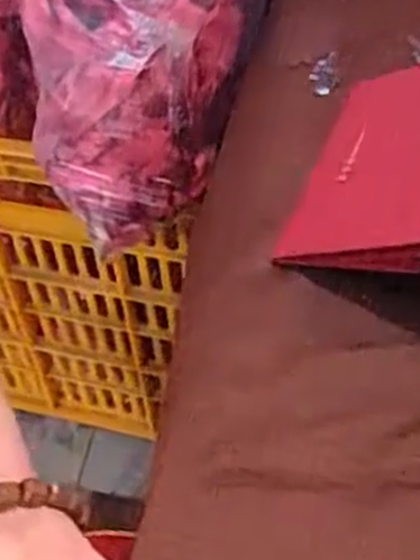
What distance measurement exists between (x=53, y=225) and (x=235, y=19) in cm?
25.9

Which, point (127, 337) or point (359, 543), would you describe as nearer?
point (359, 543)

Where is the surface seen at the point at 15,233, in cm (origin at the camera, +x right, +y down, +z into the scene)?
(-17.5, -4.2, 76.3)

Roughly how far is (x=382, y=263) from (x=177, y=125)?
8.55 inches

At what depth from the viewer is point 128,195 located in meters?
0.60

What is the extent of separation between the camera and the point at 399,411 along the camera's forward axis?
14.14 inches

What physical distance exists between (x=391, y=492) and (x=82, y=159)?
13.45 inches

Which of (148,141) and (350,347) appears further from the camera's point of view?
(148,141)

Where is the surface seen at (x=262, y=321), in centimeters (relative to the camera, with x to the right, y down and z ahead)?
(2.3, 1.8, 39.7)

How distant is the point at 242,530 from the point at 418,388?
0.09 metres

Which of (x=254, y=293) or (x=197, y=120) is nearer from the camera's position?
(x=254, y=293)

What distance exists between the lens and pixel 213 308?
40.8 cm

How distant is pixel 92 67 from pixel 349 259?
0.811ft

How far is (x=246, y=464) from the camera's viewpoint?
35.5cm

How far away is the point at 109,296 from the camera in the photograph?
786 millimetres

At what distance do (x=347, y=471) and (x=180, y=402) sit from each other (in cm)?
7.7

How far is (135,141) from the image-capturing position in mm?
573

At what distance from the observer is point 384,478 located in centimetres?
34.3

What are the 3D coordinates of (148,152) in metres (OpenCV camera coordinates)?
(-0.042, -0.087, 0.576)

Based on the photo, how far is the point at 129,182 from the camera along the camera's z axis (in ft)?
1.95

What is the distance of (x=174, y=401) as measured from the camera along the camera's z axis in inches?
14.89

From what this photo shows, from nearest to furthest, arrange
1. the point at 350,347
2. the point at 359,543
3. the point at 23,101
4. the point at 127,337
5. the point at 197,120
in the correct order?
the point at 359,543 → the point at 350,347 → the point at 197,120 → the point at 23,101 → the point at 127,337

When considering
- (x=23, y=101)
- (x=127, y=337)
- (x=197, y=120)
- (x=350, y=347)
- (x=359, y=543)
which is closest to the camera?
(x=359, y=543)
